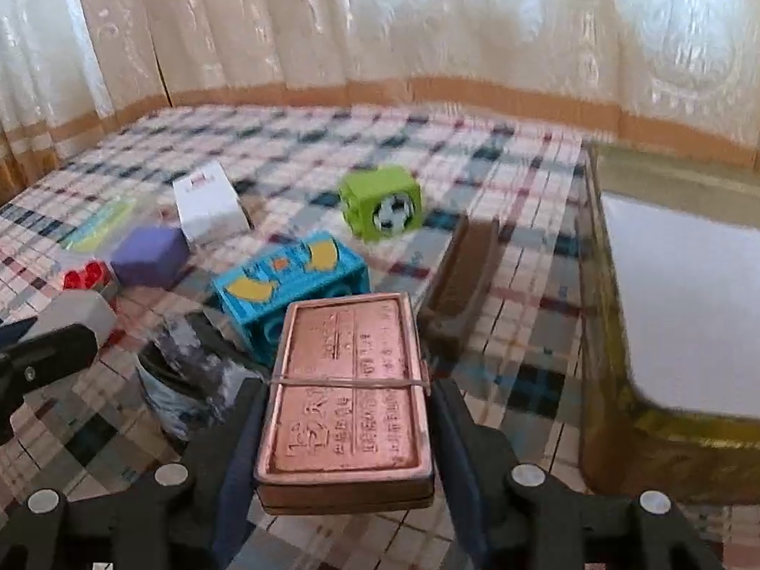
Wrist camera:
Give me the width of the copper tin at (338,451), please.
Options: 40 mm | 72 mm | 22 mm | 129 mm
40 mm
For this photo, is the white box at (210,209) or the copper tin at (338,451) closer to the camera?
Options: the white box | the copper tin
the copper tin
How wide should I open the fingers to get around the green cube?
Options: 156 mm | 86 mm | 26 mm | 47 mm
47 mm
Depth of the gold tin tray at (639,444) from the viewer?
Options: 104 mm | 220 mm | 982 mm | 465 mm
104 mm
